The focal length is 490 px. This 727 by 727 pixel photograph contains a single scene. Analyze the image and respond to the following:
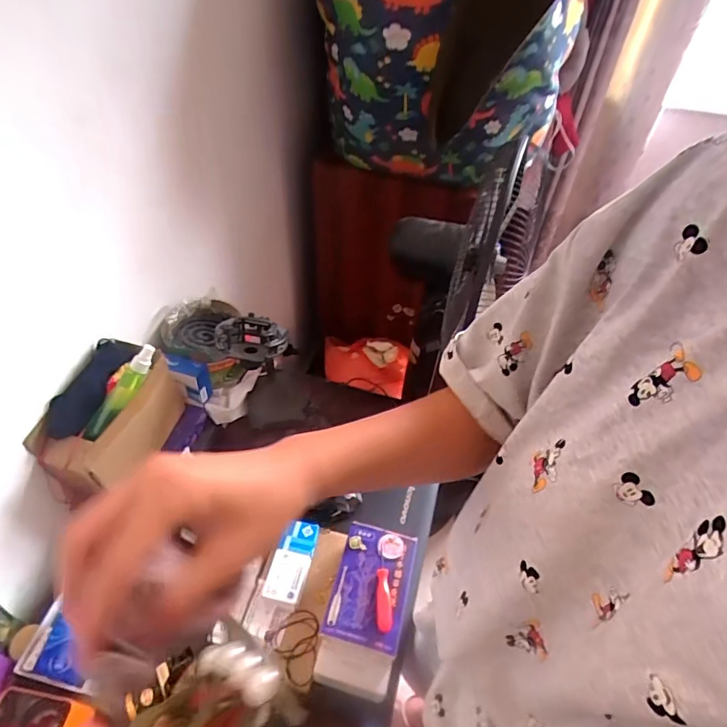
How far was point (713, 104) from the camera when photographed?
160.2cm

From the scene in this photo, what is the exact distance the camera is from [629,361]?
26.0cm

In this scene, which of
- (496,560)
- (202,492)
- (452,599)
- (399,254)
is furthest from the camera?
(399,254)

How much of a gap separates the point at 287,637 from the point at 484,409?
0.452 meters

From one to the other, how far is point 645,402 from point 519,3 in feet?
2.673

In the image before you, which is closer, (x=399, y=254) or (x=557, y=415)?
(x=557, y=415)

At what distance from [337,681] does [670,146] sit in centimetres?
187.5

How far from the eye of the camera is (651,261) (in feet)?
0.818

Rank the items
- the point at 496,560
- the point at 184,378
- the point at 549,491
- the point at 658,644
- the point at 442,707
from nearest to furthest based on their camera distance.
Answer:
1. the point at 658,644
2. the point at 549,491
3. the point at 496,560
4. the point at 442,707
5. the point at 184,378

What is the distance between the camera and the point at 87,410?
2.196ft

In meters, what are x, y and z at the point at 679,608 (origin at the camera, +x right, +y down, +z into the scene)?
(0.124, 0.096, 0.193)

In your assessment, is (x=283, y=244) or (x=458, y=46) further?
(x=283, y=244)

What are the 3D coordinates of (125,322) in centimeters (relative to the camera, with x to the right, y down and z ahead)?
(-60.5, -10.6, 125.6)

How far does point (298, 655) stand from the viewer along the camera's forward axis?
62.8 centimetres

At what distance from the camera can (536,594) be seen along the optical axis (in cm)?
29.6

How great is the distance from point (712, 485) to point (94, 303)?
4.046 feet

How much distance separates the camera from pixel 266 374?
37.98 inches

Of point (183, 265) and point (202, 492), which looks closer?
point (202, 492)

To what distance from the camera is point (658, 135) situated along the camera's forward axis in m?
1.642

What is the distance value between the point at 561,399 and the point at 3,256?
1.037 m

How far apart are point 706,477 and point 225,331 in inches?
26.31

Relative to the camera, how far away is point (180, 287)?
1.271 meters

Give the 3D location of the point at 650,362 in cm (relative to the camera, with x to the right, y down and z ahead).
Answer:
(14.8, -0.1, 25.4)
